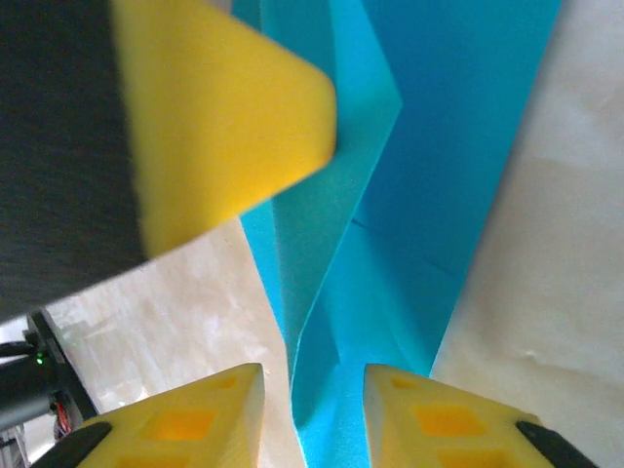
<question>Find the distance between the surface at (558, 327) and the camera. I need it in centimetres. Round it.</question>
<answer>About 7cm from the camera.</answer>
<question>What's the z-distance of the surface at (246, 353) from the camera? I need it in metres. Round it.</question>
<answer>The surface at (246, 353) sits about 0.15m away.</answer>
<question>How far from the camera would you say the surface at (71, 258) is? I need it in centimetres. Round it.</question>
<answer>Roughly 5cm from the viewpoint.</answer>
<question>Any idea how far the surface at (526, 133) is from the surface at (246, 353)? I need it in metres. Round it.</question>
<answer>Just about 0.12m.</answer>
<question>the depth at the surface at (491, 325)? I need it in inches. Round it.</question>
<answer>Its depth is about 3in.</answer>
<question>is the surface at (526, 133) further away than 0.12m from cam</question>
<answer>No</answer>
